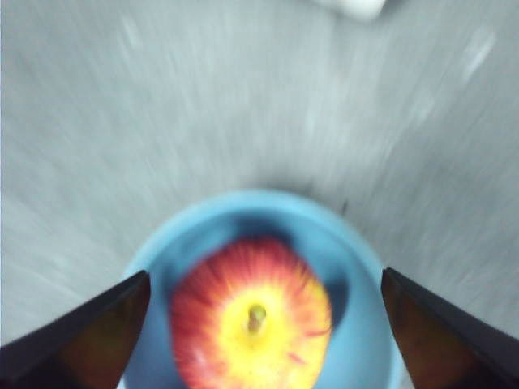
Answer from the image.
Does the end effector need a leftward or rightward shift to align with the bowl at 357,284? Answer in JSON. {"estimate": "right"}
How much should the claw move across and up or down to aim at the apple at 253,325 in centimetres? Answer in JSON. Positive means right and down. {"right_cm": -0.6, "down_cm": 2.8}
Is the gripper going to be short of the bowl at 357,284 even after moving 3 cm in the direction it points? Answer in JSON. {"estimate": true}
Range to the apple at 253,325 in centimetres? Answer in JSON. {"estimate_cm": 14.3}
